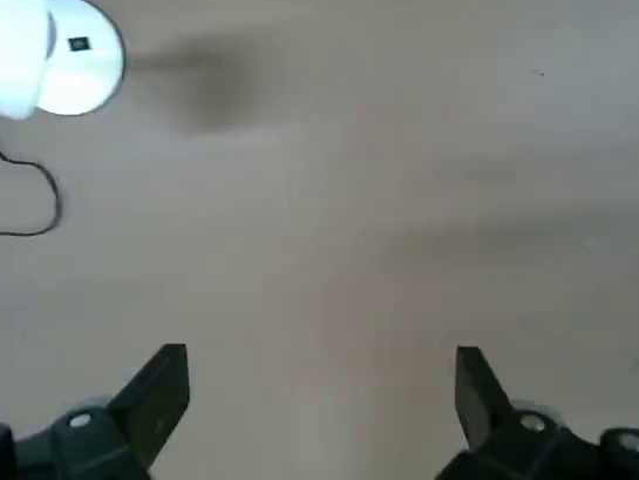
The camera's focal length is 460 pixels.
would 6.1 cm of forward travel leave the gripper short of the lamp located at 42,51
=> Yes
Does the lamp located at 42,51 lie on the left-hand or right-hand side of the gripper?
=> left
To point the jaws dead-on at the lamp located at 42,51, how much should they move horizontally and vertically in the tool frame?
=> 18.8 cm to the left; 13.0 cm up
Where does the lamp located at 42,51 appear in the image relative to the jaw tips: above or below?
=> Above
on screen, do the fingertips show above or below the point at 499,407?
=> Above
